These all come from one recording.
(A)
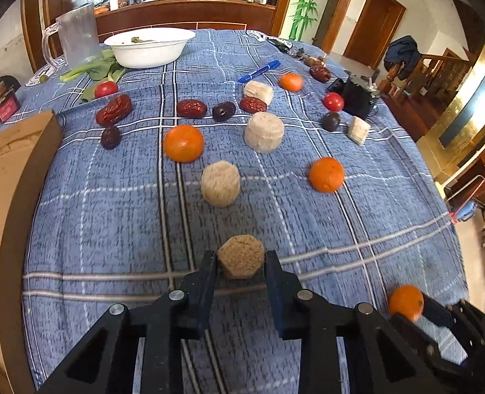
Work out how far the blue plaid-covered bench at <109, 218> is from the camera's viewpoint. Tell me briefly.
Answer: 12.9 centimeters.
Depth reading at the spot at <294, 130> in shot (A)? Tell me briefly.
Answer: Estimated at 20.9 centimeters.
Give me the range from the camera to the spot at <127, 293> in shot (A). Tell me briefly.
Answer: That's 10.6 centimeters.
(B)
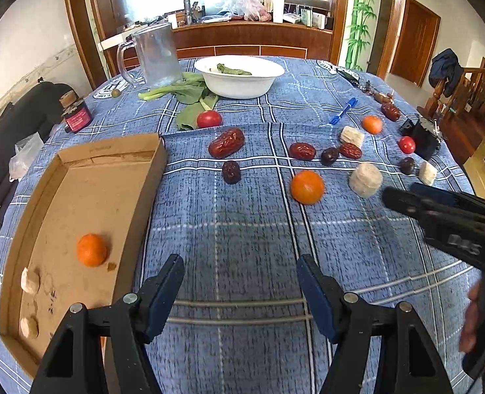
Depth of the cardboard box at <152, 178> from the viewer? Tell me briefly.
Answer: That's 18.8 centimeters.
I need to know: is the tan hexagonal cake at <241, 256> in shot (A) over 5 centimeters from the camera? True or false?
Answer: True
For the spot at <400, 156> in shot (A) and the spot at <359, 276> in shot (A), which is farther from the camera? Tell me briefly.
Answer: I'd go with the spot at <400, 156> in shot (A).
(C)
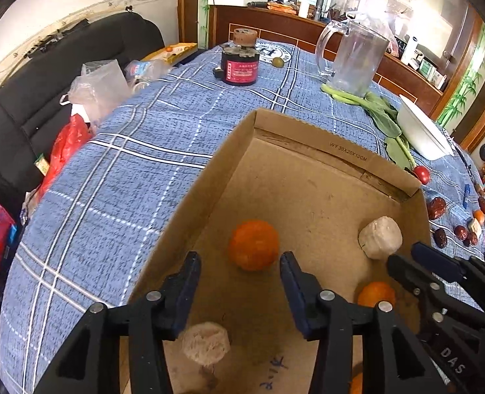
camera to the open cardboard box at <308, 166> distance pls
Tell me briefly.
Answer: Approximately 19.8 centimeters.
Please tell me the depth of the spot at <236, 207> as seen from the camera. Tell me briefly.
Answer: 16.5 centimeters or so.
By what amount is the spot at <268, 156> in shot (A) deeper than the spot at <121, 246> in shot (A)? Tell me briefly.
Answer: 6.5 centimeters more distance.
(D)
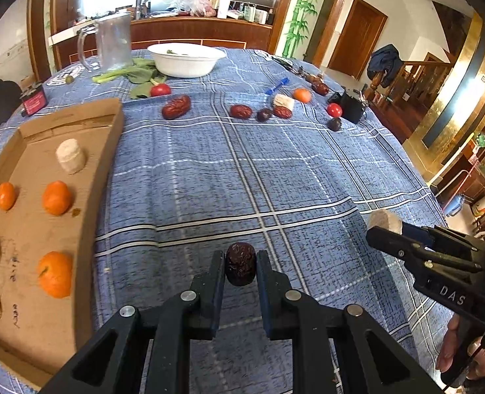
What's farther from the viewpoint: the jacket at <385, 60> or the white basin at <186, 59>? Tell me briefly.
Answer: It's the jacket.
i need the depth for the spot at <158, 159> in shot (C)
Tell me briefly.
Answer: Maybe 18.6 centimeters.
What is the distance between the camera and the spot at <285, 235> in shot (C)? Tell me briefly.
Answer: 15.5 centimeters or so.
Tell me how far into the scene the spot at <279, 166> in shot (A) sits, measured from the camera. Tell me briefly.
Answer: The spot at <279, 166> in shot (A) sits about 17.9 centimeters away.
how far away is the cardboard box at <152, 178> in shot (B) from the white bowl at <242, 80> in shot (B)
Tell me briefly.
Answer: Around 19.4 centimeters, point to point.
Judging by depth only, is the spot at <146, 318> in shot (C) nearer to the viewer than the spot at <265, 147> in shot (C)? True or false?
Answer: True
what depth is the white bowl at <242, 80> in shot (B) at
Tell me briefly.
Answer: About 26.4 centimeters.
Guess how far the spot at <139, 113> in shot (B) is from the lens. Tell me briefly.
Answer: 30.4 centimeters.
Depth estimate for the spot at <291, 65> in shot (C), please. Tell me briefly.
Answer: Somewhere near 34.7 centimeters.
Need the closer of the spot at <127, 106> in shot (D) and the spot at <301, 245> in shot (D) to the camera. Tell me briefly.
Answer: The spot at <301, 245> in shot (D), I think.
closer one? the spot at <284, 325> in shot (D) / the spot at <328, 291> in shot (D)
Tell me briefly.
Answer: The spot at <284, 325> in shot (D).
